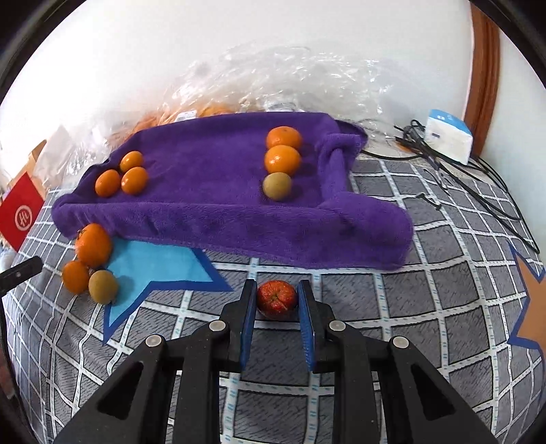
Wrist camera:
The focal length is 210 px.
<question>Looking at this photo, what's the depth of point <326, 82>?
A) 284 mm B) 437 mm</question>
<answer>A)</answer>
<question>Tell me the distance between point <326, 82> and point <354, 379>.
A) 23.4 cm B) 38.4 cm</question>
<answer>B)</answer>
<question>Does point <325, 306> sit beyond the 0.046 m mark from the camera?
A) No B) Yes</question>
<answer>B)</answer>
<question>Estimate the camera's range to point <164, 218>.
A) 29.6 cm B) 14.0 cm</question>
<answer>B)</answer>
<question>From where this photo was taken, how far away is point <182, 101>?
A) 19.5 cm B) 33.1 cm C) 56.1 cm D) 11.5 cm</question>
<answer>B)</answer>
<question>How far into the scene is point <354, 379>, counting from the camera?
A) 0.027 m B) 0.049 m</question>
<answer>B)</answer>
